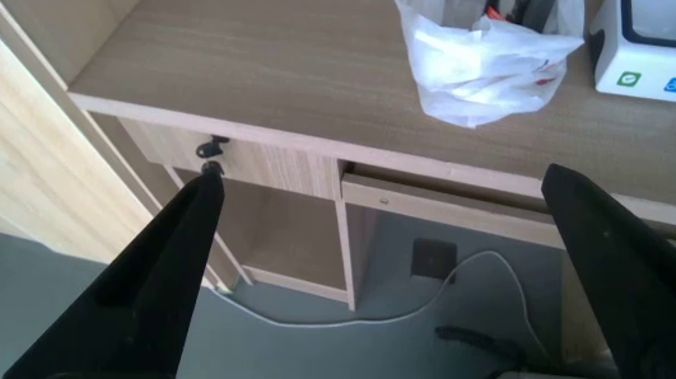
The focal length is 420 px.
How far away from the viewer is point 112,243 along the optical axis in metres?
0.94

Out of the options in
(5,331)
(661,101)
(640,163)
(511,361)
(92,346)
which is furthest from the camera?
(5,331)

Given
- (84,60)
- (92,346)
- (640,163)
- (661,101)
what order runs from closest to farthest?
(92,346)
(640,163)
(661,101)
(84,60)

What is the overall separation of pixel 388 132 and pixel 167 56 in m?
0.30

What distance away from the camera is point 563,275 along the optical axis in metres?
1.07

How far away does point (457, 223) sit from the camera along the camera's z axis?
551 mm

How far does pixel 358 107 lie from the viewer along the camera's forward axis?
461 mm

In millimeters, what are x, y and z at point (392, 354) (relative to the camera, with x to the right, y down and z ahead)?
(134, 406, 1008)

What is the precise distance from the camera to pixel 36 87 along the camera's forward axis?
47.7 cm

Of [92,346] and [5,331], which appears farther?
[5,331]

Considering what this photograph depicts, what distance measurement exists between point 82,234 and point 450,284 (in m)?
0.91

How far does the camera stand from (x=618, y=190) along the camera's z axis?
0.39m

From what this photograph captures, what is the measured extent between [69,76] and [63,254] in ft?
3.21

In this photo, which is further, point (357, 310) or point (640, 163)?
point (357, 310)

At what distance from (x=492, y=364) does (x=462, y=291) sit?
0.18 metres

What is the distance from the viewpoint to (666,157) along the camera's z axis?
410mm

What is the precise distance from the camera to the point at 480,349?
1.00 metres

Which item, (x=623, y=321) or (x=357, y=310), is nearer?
(x=623, y=321)

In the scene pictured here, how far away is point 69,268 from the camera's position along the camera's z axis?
123.4cm

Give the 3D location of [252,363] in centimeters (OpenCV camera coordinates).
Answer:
(-21.2, 43.2, 102.0)

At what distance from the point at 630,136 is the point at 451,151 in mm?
189

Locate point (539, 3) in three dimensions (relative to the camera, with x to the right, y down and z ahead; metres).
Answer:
(0.203, -0.188, 0.420)

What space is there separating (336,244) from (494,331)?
0.45 meters
